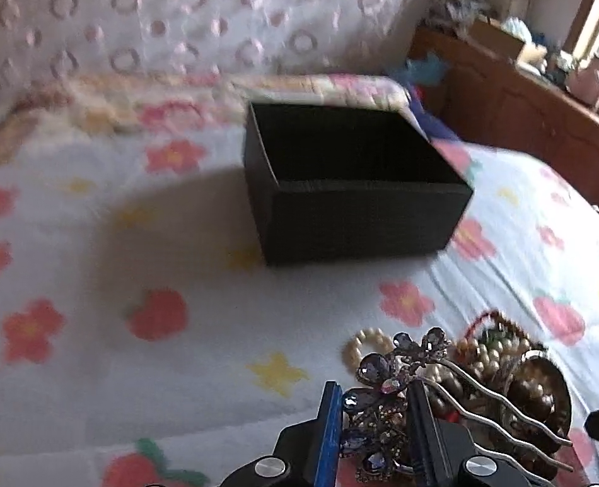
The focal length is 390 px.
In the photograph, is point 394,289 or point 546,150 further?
point 546,150

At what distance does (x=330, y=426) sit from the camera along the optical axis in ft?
0.301

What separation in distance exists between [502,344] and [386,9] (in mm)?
2166

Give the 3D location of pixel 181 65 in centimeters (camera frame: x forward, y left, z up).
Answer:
(181.6, 64.6, 92.7)

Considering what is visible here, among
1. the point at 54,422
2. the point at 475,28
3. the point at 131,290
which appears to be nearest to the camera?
the point at 54,422

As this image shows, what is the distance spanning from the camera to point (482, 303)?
23.1cm

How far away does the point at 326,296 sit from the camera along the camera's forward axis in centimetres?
21.9

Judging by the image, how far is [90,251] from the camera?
22.4cm

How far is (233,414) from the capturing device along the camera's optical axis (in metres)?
0.159

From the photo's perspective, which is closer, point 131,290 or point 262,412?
point 262,412

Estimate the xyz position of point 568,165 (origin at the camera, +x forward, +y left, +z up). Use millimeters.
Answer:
(1209, -1003, 338)

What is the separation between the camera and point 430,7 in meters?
1.888

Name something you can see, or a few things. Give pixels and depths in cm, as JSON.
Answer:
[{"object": "jewelled hair comb", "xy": [377, 369], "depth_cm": 13.6}]

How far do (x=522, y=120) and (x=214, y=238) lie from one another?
1.608 metres

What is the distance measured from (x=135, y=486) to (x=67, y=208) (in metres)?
0.205

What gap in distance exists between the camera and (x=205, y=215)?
262mm

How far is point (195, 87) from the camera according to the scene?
1191mm

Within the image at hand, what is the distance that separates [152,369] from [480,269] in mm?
224
